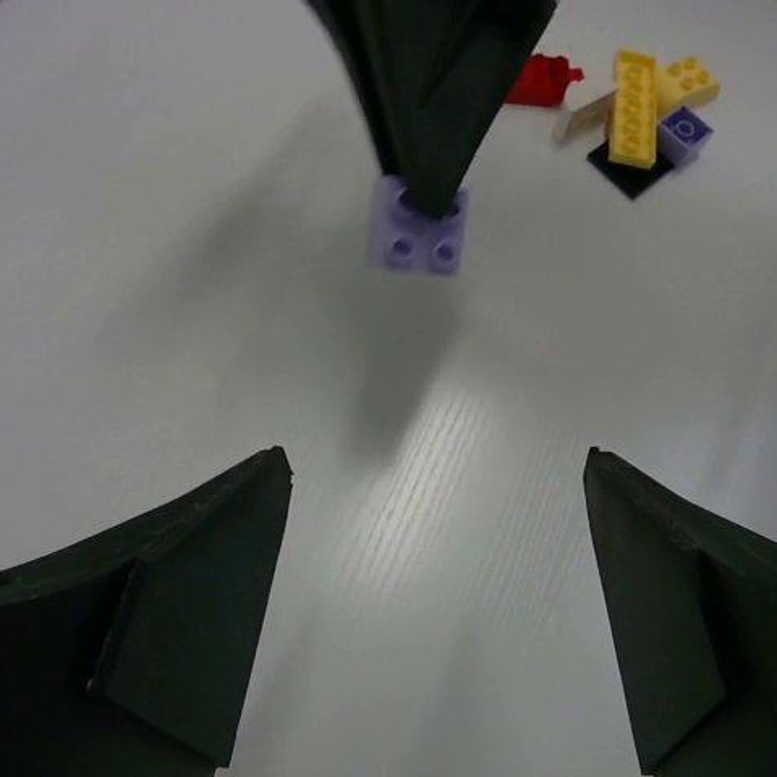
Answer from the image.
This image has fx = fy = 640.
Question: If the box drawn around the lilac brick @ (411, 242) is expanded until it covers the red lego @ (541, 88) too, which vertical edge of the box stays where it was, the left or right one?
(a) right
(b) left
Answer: b

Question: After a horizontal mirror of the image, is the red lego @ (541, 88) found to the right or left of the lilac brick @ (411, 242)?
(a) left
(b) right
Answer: a

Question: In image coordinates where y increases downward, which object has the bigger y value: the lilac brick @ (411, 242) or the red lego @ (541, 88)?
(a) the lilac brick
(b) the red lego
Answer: a

